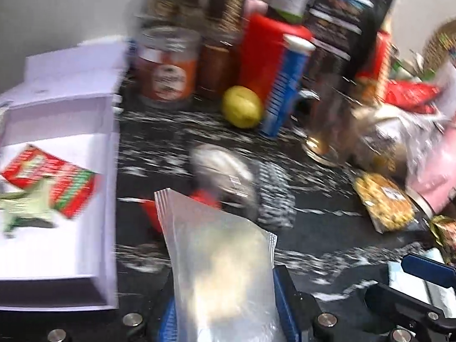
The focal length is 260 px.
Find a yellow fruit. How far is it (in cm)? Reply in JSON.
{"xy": [243, 109], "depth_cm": 32.4}
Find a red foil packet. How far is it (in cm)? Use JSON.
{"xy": [74, 185], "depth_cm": 22.3}
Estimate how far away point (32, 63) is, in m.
0.351
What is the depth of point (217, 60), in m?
0.348
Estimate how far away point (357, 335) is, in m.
0.067
